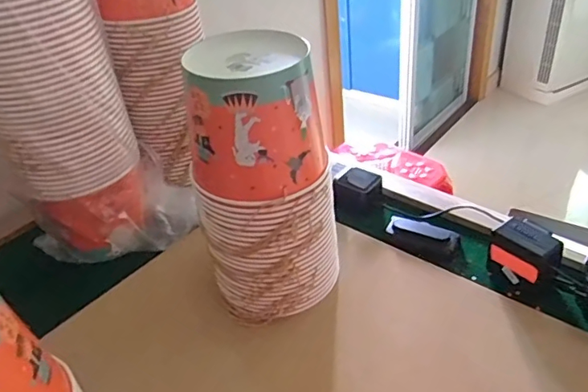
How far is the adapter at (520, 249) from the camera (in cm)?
64.7
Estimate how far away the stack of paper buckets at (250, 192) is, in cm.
59.2
